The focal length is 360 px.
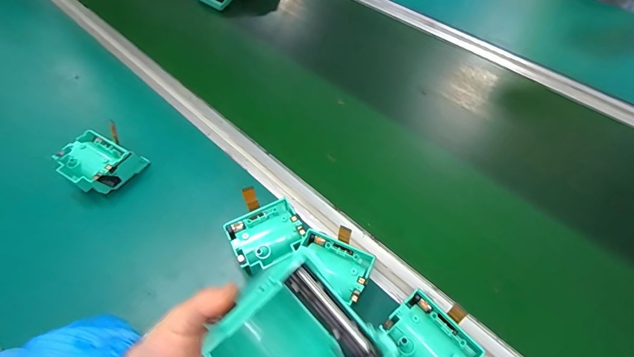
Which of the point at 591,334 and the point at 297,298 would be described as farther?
the point at 591,334

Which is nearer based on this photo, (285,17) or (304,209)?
(304,209)

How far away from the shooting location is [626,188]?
66.4 centimetres

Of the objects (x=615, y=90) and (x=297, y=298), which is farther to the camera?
(x=615, y=90)

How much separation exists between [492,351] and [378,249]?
5.63 inches

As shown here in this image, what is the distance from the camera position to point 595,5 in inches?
28.46

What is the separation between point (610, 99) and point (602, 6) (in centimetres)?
26.3

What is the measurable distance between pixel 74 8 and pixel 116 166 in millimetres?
533

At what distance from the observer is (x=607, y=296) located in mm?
636

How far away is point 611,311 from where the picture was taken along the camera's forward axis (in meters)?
0.622

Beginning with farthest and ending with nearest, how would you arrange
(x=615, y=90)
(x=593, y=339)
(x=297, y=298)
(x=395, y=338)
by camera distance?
(x=615, y=90), (x=593, y=339), (x=395, y=338), (x=297, y=298)

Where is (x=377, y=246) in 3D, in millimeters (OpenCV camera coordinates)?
(68, 76, 405)

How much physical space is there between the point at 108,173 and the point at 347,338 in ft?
1.216

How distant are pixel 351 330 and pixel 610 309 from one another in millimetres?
674

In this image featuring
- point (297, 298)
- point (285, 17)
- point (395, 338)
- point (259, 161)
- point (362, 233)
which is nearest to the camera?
point (297, 298)

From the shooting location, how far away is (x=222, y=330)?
0.566 ft

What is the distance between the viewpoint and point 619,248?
2.146 feet

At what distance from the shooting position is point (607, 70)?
0.729 m

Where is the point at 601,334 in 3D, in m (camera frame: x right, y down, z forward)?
(0.489, 0.268, 0.622)

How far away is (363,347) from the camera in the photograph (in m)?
0.187

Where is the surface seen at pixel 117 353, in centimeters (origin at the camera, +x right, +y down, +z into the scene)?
(-13.0, 11.3, 23.4)

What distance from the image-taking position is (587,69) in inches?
29.53

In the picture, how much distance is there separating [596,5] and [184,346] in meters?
0.929
